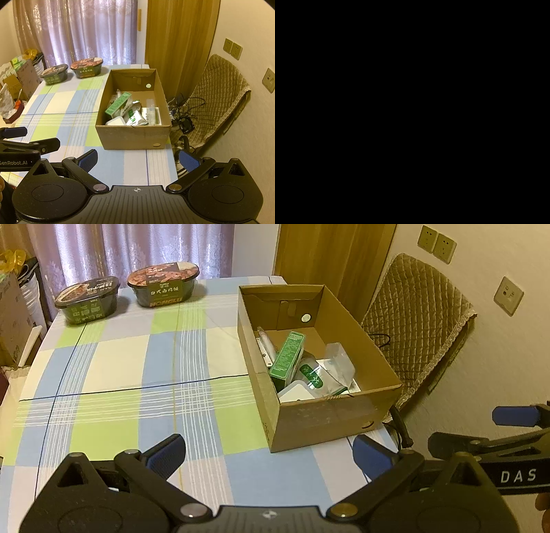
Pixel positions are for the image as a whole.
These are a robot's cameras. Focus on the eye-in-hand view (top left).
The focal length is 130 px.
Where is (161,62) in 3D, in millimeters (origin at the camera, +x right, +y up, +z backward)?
(170, 403, -854)

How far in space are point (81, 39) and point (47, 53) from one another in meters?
0.569

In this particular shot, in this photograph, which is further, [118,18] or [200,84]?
[118,18]

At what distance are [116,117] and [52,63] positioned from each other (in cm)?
178.0

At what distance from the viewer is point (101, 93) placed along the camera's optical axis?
0.636 metres

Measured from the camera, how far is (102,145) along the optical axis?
1.335ft

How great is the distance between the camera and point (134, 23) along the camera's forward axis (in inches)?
49.10

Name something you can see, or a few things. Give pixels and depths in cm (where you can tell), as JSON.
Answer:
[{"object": "quilted chair", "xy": [222, 103], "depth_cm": 63.4}, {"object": "green carton", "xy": [118, 103], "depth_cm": 43.2}, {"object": "cardboard box", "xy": [134, 137], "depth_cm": 37.1}, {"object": "white tub", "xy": [115, 122]}]

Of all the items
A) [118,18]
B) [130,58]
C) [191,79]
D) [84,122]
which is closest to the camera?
[84,122]

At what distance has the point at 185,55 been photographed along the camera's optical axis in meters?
0.812

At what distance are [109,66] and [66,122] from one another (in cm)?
51.9

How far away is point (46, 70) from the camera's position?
0.670m

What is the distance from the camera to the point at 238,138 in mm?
577

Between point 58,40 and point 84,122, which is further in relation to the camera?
point 58,40

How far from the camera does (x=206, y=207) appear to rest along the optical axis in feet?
0.123

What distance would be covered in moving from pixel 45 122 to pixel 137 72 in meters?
0.497

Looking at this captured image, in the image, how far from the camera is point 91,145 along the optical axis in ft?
1.437

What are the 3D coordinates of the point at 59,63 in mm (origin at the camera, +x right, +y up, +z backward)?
(-1134, 789, -1489)
